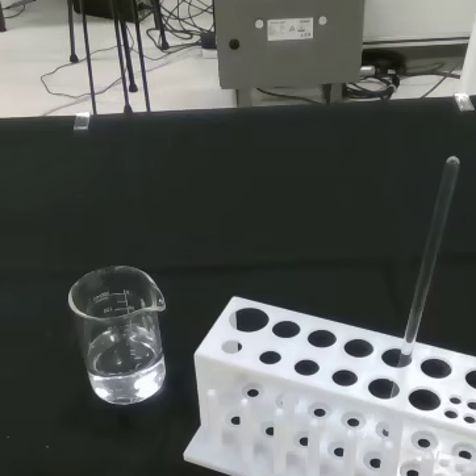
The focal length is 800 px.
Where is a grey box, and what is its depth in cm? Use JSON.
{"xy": [262, 51], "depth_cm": 249.4}
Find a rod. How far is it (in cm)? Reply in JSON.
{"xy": [452, 166], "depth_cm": 47.9}
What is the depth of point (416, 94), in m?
2.769
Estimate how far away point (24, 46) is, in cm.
305.8
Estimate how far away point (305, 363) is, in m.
0.586
